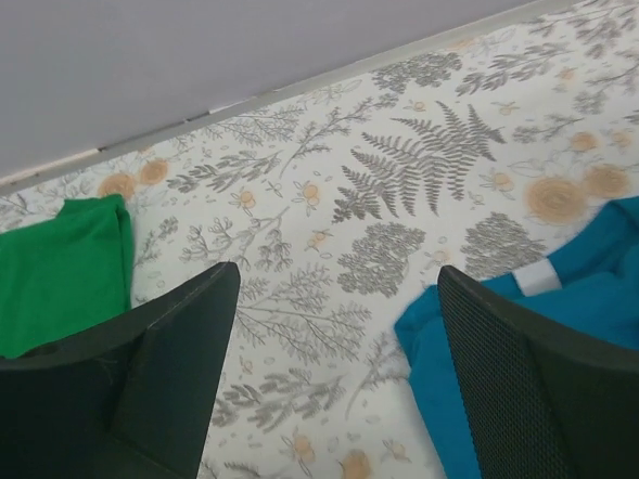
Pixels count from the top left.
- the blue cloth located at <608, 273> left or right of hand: right
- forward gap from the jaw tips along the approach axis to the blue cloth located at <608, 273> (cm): 6.2
